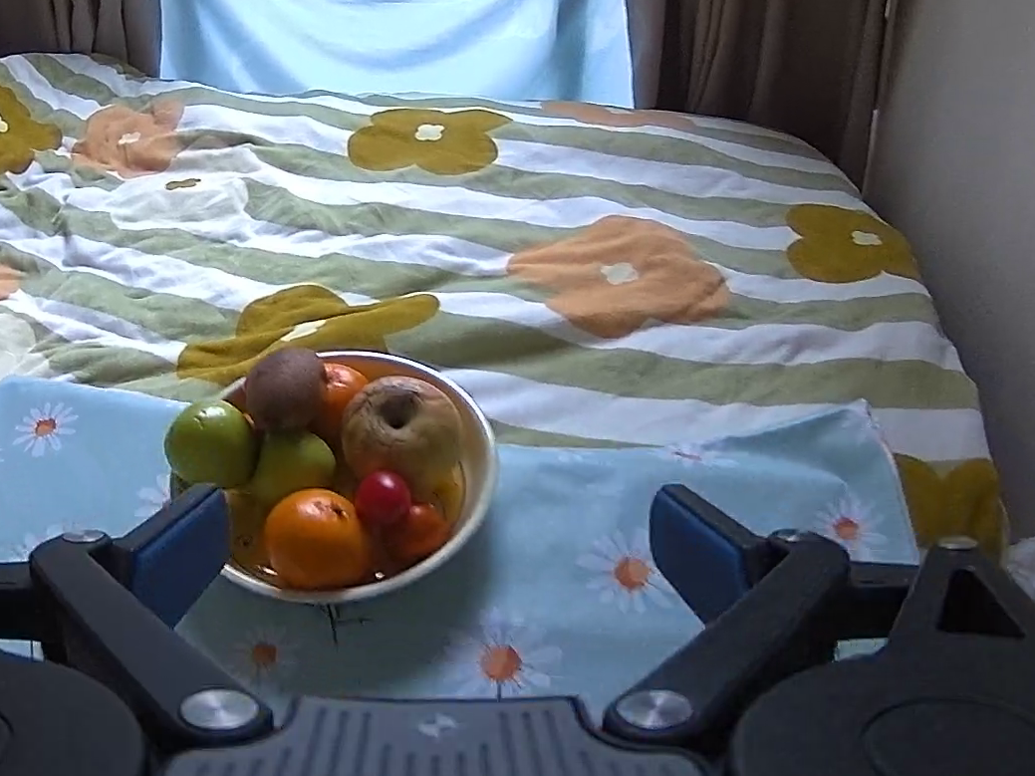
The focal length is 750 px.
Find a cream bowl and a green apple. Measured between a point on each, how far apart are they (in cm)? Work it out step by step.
Cream bowl: pixel (476, 479), depth ≈ 44.2 cm
Green apple: pixel (212, 444), depth ≈ 40.9 cm
Offset across the image ≈ 15.5 cm
Depth offset = 44.2 - 40.9 = 3.3 cm
Straight-line distance = √(offset across the image² + depth offset²) = √(15.5² + 3.3²) = 15.8 cm
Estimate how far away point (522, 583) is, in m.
0.406
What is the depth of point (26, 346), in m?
0.869
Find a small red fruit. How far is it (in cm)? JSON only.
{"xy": [384, 499], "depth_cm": 38.8}
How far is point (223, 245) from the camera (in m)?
1.046
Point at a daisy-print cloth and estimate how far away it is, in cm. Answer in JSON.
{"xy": [566, 504], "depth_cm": 45.1}
